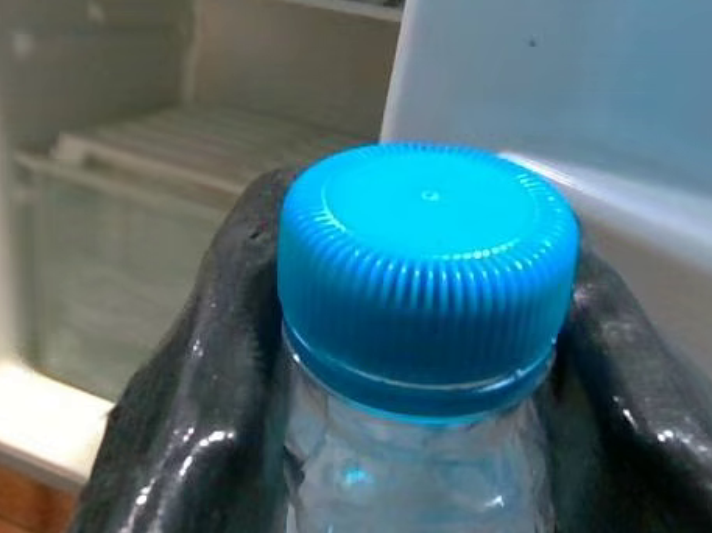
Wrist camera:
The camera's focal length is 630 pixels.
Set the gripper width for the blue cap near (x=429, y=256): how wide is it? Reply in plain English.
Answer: It's about 3.0 centimeters across.
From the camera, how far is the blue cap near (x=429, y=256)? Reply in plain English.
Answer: About 5.9 centimeters.
